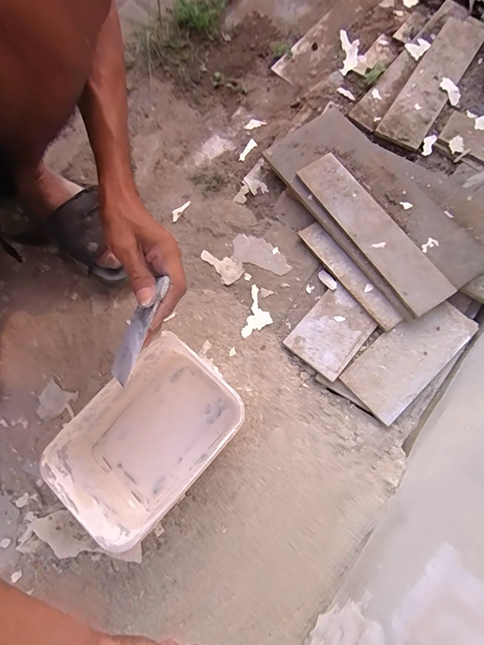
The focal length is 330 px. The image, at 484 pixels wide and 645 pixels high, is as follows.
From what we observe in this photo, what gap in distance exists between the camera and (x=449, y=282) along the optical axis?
1.472ft

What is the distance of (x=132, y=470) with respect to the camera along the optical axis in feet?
1.353

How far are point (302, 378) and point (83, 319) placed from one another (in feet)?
1.057

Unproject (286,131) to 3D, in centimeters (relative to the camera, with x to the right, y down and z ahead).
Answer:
(8.0, -34.1, 58.5)

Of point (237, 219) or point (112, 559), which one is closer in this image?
point (112, 559)

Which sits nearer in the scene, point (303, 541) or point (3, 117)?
point (3, 117)

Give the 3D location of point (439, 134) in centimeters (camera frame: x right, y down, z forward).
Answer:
(32.9, -31.3, 54.7)

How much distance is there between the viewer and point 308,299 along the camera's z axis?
1.638ft

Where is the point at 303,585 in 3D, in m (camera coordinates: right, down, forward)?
(0.071, 0.303, 0.378)

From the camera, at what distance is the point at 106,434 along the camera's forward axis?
0.423 metres

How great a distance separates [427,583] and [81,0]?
46.8 centimetres

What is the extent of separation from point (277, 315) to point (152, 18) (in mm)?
640

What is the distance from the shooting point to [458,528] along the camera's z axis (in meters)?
0.280

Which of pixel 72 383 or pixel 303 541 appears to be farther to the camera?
pixel 72 383

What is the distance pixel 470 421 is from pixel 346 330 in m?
0.175

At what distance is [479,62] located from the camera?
0.591 metres

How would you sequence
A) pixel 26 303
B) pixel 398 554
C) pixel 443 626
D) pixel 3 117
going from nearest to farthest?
pixel 443 626
pixel 3 117
pixel 398 554
pixel 26 303

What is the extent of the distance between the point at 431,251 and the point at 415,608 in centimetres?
41.2

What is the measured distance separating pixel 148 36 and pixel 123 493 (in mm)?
781

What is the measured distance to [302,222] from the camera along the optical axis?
53.8cm

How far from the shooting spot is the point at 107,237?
1.024ft

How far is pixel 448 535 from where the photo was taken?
28.4 centimetres

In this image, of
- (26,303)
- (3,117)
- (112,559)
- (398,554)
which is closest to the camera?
(3,117)
